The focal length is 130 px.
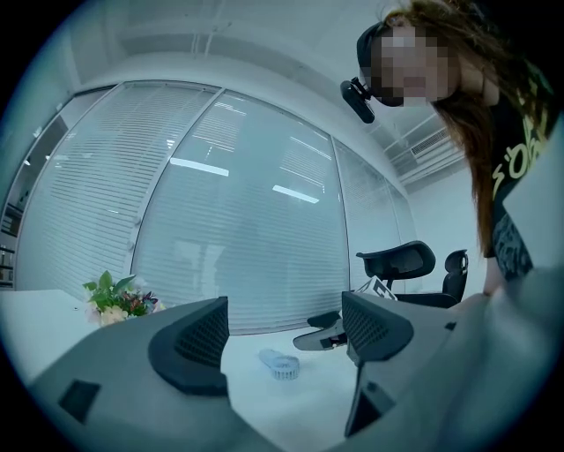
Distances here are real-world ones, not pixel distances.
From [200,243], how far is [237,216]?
0.623 feet

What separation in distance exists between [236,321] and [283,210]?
21.55 inches

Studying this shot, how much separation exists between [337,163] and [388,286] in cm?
100.3

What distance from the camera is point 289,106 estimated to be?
1.021 meters

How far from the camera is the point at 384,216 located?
1.227 m

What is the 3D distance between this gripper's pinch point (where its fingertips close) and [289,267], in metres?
0.524

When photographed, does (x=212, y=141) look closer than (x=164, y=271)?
No

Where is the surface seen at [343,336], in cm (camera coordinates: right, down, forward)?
(10.3, 18.9, 17.7)

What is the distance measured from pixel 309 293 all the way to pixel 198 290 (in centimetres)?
50.2

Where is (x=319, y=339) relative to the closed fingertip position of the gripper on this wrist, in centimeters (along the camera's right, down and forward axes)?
(5.5, 14.1, 7.3)

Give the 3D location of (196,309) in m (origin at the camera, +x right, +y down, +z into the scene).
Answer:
(-0.051, 0.049, 0.063)

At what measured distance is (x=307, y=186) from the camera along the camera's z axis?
2.644 ft

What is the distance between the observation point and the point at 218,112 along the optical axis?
2.187 feet

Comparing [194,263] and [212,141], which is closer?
[194,263]

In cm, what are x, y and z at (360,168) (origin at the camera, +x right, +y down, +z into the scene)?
(85.7, -63.8, 127.3)

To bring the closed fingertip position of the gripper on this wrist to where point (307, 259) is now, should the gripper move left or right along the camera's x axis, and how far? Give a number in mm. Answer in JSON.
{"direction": "right", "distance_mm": 122}

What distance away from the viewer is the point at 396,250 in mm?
395

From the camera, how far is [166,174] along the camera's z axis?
45.6cm

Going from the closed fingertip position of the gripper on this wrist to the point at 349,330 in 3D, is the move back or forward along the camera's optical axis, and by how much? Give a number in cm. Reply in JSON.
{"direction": "back", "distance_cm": 3.5}

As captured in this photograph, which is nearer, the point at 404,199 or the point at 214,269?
the point at 214,269

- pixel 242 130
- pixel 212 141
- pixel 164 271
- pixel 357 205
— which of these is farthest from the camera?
pixel 357 205

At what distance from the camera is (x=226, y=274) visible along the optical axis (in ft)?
1.587

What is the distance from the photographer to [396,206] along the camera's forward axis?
5.054 ft

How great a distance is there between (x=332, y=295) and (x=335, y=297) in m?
0.028

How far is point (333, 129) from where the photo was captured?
4.127 ft

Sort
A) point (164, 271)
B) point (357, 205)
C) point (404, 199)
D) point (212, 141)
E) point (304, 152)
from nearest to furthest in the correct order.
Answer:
point (164, 271), point (212, 141), point (304, 152), point (357, 205), point (404, 199)

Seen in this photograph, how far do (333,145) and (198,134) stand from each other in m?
1.128
